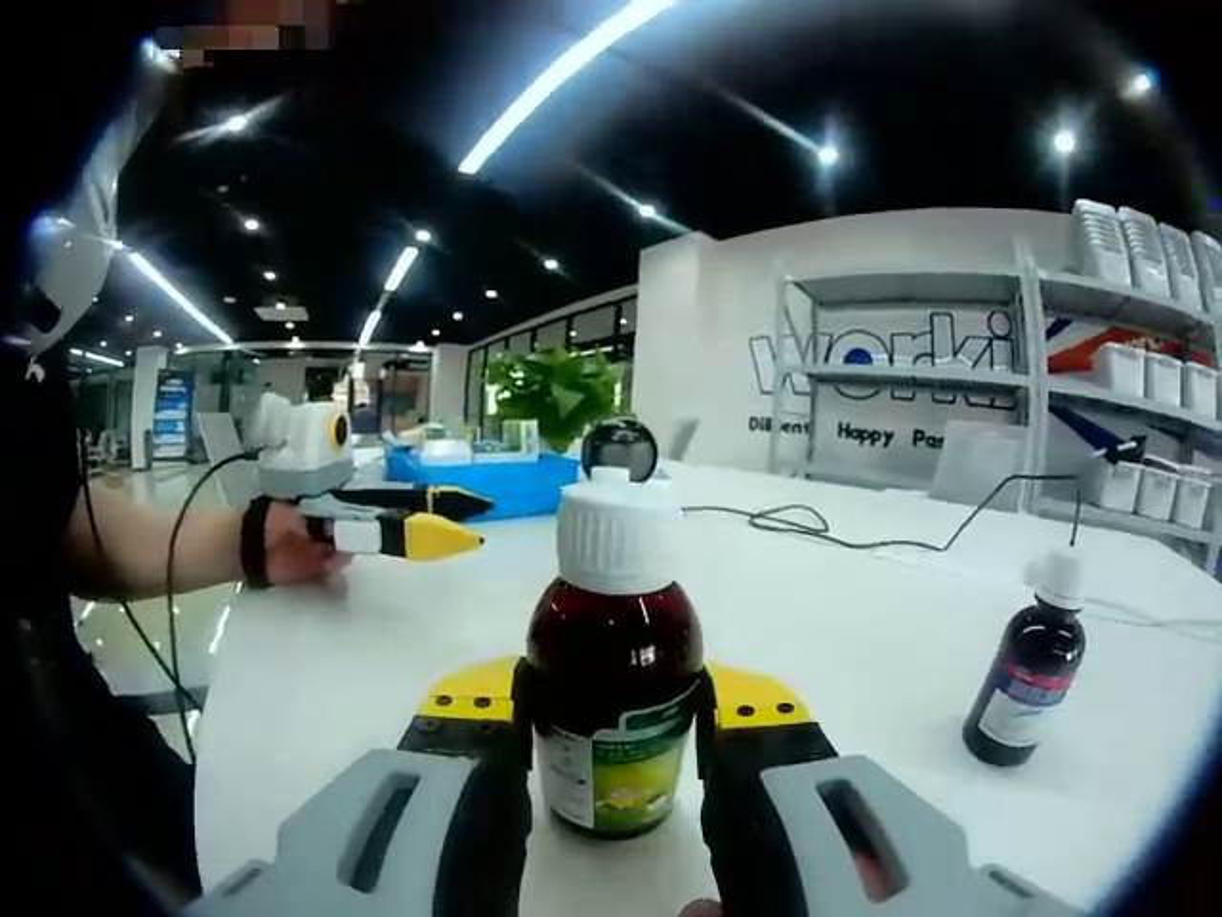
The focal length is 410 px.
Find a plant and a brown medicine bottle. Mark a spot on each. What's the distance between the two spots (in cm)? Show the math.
Plant: at (562, 390), depth ≈ 78.1 cm
Brown medicine bottle: at (613, 644), depth ≈ 8.3 cm
Offset across the image ≈ 23.3 cm
Depth offset = 78.1 − 8.3 = 69.8 cm
Straight-line distance = √(offset across the image² + depth offset²) = √(23.3² + 69.8²) = 73.6 cm
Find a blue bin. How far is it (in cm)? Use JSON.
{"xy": [524, 488], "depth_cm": 52.6}
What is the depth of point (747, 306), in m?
2.824
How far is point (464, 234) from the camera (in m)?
3.323
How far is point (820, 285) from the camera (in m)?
2.071
